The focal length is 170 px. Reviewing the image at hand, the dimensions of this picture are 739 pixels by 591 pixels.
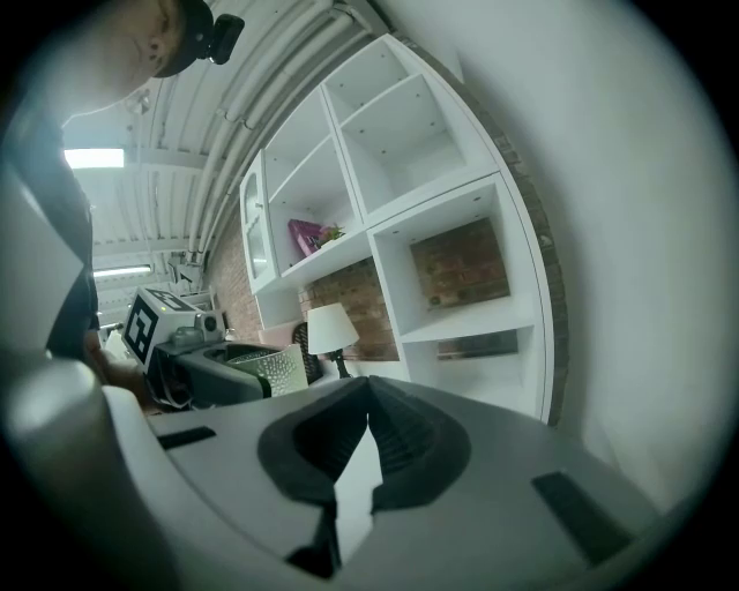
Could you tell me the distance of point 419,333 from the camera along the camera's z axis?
35.0cm

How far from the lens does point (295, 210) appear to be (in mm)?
699

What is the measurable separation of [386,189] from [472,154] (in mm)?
270

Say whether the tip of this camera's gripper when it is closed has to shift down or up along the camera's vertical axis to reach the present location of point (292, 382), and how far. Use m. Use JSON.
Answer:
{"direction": "down", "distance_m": 0.028}

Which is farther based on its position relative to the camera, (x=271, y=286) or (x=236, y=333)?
(x=236, y=333)

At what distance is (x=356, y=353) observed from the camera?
2.798 ft

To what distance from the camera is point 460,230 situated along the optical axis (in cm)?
53.3

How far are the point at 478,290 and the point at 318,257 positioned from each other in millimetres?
522

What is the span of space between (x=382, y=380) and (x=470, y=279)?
558 mm

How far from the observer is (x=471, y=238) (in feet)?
1.70

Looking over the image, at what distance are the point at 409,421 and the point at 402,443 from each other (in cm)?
1.7

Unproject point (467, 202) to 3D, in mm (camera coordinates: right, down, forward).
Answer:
(191, -178, 295)

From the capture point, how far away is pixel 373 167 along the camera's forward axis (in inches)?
18.39

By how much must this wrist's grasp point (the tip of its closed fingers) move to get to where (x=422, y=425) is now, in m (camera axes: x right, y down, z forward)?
(0.028, 0.000, -0.049)

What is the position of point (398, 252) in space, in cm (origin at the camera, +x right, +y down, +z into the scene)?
(7.7, -10.9, 45.5)

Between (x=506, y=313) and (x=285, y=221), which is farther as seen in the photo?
(x=285, y=221)

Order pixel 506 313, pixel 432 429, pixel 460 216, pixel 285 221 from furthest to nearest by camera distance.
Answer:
1. pixel 285 221
2. pixel 460 216
3. pixel 506 313
4. pixel 432 429

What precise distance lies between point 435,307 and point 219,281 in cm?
308.2

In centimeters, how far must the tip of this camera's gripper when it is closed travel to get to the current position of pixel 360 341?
74.1

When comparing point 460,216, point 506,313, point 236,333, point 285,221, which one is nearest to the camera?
point 506,313

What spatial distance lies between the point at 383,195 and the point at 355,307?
51.0cm

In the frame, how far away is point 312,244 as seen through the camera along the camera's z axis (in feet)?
2.11

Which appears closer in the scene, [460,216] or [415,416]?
[415,416]

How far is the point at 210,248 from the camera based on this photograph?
2311 millimetres

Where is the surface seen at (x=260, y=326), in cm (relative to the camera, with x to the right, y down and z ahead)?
(-104.0, 31.5, 148.1)

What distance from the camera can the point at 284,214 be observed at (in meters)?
0.66

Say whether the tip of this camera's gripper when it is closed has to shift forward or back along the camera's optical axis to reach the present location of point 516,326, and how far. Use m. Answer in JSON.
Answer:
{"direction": "forward", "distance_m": 0.134}
